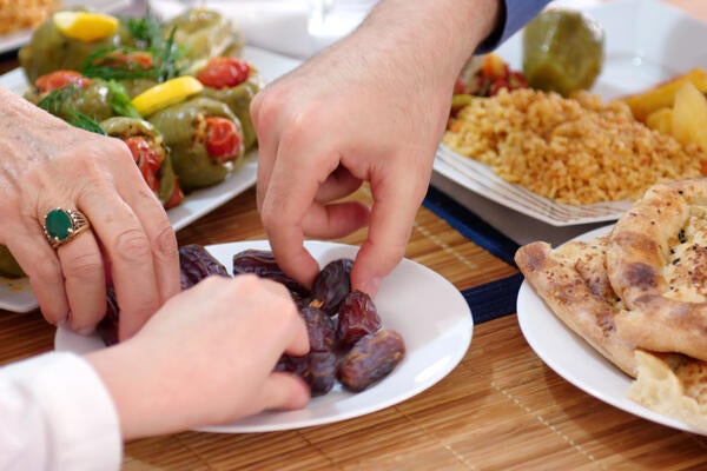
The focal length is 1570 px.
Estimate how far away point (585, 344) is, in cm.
81.4
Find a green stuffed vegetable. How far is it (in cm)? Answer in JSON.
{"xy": [200, 140], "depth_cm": 102.7}
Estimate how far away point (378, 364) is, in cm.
79.5
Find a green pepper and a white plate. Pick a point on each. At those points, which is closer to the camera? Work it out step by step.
Green pepper: at (58, 51), depth ≈ 117.4 cm
White plate: at (397, 311), depth ≈ 85.6 cm
Comparison: 85.6 < 117.4
Answer: white plate
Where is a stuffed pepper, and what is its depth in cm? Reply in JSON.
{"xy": [80, 97], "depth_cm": 102.1}
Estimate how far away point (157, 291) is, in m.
0.833
